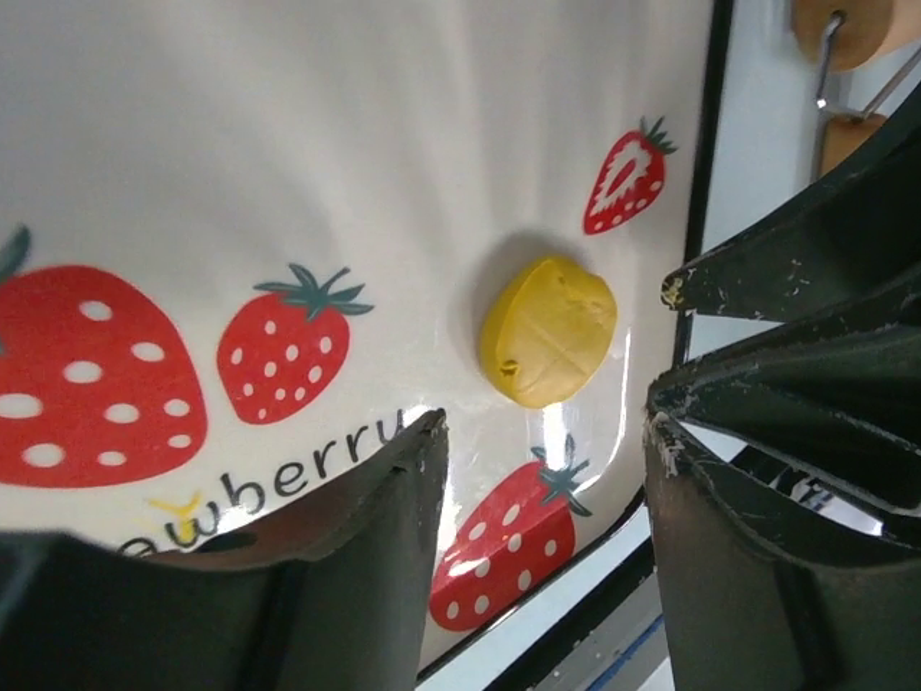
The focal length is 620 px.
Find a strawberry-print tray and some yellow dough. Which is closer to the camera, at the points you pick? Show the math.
Strawberry-print tray: pixel (258, 183), depth ≈ 13.2 cm
Yellow dough: pixel (550, 323), depth ≈ 19.8 cm
Compare the depths: 13.2 < 19.8
Answer: strawberry-print tray
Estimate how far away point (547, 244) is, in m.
0.199
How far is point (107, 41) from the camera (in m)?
0.106
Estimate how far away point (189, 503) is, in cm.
15.0
